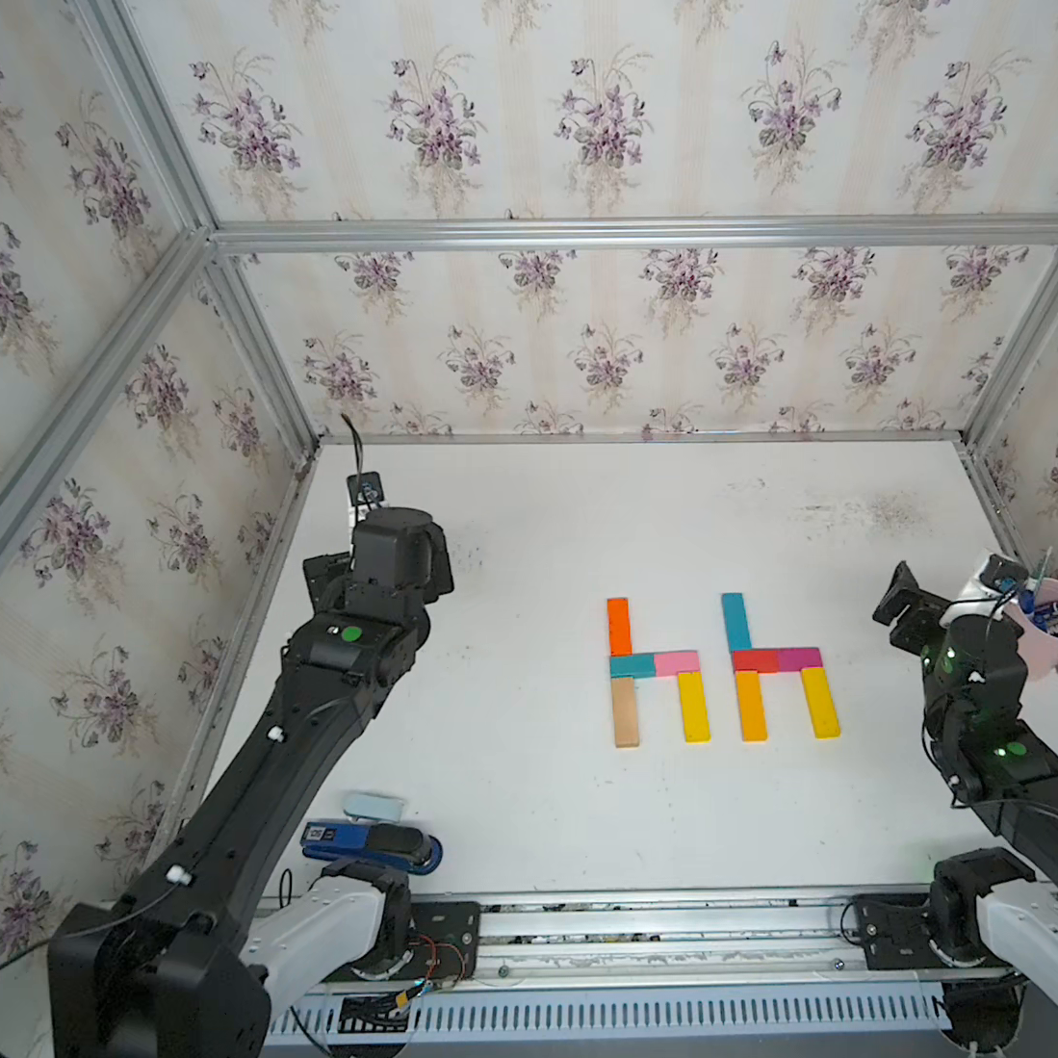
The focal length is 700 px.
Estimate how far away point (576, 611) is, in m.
1.005
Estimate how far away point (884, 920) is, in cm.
75.4
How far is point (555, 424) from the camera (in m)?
1.249
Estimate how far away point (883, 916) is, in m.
0.757
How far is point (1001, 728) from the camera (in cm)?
63.8
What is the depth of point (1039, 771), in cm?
58.9
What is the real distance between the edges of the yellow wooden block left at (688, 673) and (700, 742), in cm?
8.8
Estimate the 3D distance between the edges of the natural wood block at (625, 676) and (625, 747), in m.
0.092
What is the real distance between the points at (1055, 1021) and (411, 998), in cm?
64.9
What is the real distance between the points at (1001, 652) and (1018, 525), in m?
0.671
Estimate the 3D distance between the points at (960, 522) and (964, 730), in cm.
57.9
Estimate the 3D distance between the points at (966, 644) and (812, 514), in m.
0.527
